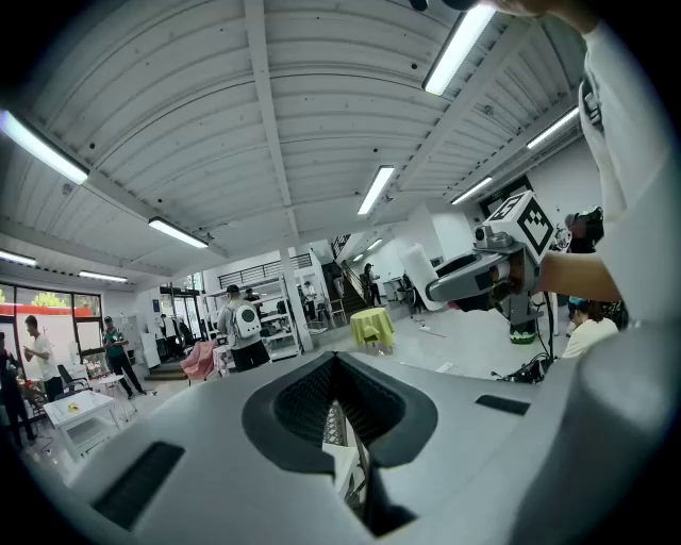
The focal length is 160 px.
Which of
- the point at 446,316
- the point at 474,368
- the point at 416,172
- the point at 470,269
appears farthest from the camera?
the point at 446,316

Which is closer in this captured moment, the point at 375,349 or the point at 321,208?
the point at 375,349

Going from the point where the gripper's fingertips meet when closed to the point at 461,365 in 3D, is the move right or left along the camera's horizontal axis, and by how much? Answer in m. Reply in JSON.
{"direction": "right", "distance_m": 1.369}

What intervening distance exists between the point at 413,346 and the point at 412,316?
182.5 centimetres

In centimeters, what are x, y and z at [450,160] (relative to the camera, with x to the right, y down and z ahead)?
(208.3, -207.3, 223.3)

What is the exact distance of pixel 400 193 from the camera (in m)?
2.858

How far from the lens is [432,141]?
1.650 m

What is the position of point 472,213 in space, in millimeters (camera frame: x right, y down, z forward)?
(4287, -1876, 4024)

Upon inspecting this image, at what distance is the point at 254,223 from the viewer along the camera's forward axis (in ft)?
9.324

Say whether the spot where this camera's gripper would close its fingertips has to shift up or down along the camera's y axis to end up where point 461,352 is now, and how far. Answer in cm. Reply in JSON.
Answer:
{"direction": "down", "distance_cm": 95.6}

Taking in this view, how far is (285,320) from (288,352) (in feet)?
2.380

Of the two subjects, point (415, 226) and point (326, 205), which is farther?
point (415, 226)

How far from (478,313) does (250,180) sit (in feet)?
14.466

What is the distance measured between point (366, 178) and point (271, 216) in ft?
6.055

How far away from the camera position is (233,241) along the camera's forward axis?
3.222 meters

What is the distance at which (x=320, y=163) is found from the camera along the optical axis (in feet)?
6.217

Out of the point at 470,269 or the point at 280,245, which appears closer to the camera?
the point at 470,269

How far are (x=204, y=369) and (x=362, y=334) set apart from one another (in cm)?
301.3

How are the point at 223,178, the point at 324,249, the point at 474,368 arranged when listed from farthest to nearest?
1. the point at 324,249
2. the point at 223,178
3. the point at 474,368

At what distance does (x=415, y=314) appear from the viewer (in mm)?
4030

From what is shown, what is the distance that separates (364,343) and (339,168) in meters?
2.781

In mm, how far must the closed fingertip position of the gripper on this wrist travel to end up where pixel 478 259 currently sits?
189

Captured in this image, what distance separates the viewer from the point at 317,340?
3.890 metres

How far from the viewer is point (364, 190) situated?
2.802 m

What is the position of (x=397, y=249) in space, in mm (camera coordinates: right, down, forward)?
(1986, -763, 5099)

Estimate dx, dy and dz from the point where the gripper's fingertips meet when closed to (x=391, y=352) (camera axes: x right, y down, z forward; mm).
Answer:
(857, 1243, 2253)

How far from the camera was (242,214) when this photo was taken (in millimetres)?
2428
